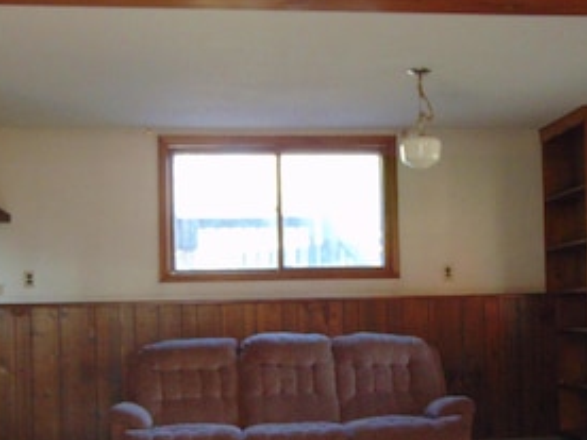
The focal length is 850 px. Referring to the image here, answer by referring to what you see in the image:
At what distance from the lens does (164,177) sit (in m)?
6.07

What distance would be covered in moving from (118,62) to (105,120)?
4.27 ft

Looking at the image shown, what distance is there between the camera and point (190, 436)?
4762mm

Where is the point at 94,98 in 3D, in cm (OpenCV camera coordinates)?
(-120, -72, 531)

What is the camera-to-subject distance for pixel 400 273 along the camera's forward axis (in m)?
6.13

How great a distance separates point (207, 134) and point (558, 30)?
108 inches

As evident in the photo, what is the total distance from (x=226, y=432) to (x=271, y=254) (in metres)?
1.62

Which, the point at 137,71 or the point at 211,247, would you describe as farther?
the point at 211,247

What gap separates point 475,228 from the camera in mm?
6220

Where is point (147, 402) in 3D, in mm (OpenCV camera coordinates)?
(-904, 1140, 5232)

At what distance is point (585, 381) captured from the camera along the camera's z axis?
5724 millimetres

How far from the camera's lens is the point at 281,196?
242 inches

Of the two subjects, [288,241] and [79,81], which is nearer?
[79,81]

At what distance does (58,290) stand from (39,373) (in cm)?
59

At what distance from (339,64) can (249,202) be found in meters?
1.73

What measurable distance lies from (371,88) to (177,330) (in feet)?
6.90

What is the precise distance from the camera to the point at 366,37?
166 inches

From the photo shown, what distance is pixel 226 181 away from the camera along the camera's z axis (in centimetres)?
616

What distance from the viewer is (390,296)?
6.02 metres

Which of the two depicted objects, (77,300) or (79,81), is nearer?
(79,81)

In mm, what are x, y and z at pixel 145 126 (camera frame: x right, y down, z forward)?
(-1022, -636, 6047)
